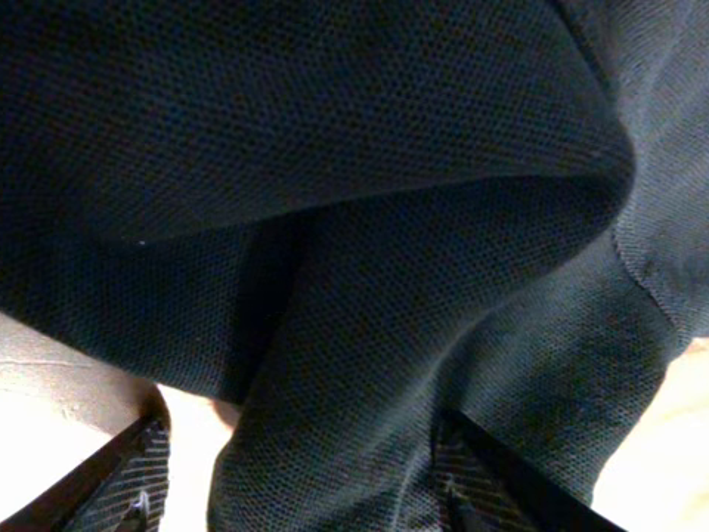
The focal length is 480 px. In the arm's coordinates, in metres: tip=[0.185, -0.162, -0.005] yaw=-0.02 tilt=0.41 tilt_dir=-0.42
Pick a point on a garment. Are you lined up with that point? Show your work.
Garment: pixel (370, 213)
Where the gripper would land: (285, 436)
Gap right in the image ≈ 0.010 m
Gap up in the image ≈ 0.051 m
Image right, in the arm's axes = (cos(yaw), sin(yaw)) = (cos(-0.02), sin(-0.02)) = (1.000, -0.020)
Image up, in the arm's axes = (-sin(yaw), cos(yaw)) = (0.020, 1.000)
Move = gap right * image right + gap up * image up = 0.010 * (1.000, -0.020) + 0.051 * (0.020, 1.000) = (0.011, 0.051) m
New position = tip + move = (0.185, -0.162) + (0.011, 0.051) = (0.196, -0.111) m
Distance to move = sqrt(0.011^2 + 0.051^2) = 0.052 m
Lined up (within 0.02 m)? 0.052 >= 0.02, so no
